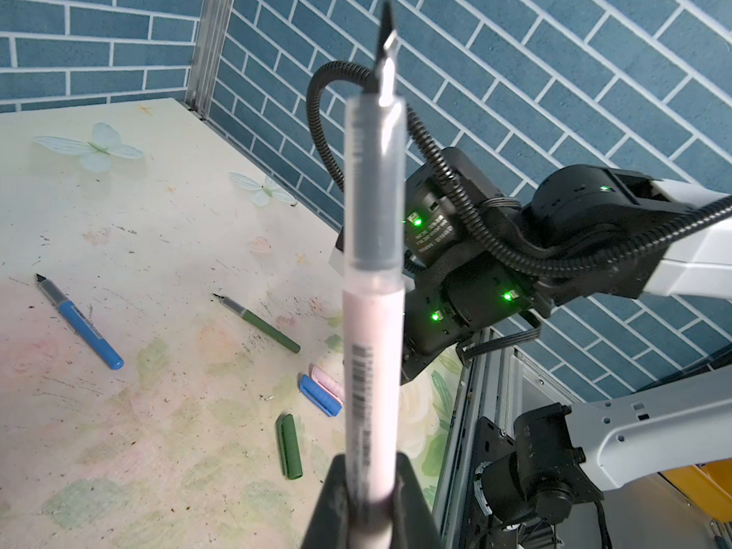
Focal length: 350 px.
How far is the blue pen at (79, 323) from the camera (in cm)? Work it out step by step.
Physical size ≈ 12.5 cm
Opposite edges: (36, 274), (119, 369)
Apparent size = √((119 - 36)² + (369 - 274)²) = 126 px
Distance = focal length × physical size / apparent size = 350 × 12.5 / 126 = 34.7 cm
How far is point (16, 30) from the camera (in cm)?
41.5
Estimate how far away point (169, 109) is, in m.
0.633
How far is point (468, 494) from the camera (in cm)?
42.4
